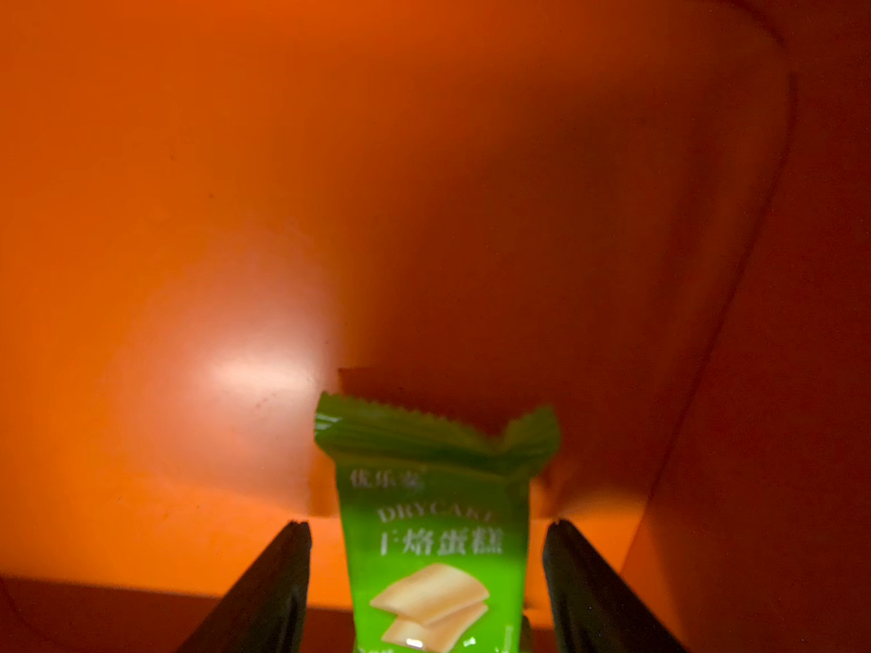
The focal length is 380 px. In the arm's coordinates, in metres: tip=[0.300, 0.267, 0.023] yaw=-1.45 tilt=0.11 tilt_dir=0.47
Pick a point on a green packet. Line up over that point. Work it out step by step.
Green packet: at (435, 484)
Where the gripper would land: (425, 546)
Error right in the image ≈ 0.002 m
Error up in the image ≈ 0.022 m
Image right, in the arm's axes = (cos(yaw), sin(yaw)) = (cos(-1.45), sin(-1.45)) = (0.121, -0.993)
Image up, in the arm's axes = (-sin(yaw), cos(yaw)) = (0.993, 0.121)
Move = error right * image right + error up * image up = 0.002 * (0.121, -0.993) + 0.022 * (0.993, 0.121) = (0.022, 0.001) m
Goal = tip + move = (0.300, 0.267) + (0.022, 0.001) = (0.322, 0.268) m
Length of the move = sqrt(0.022^2 + 0.001^2) = 0.022 m
Lined up before the move (within 0.02 m)? 0.022 >= 0.02, so no
